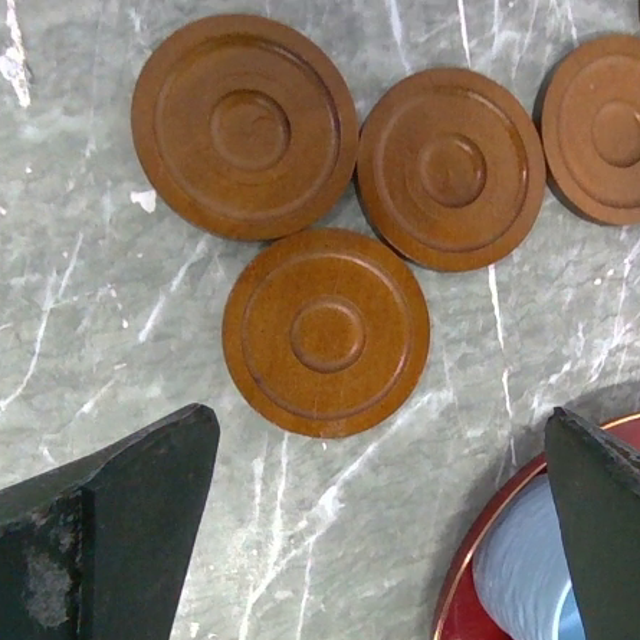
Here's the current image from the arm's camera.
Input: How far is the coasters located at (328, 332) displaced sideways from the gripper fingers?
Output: left 3.4 cm
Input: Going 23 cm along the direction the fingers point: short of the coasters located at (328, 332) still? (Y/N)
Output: N
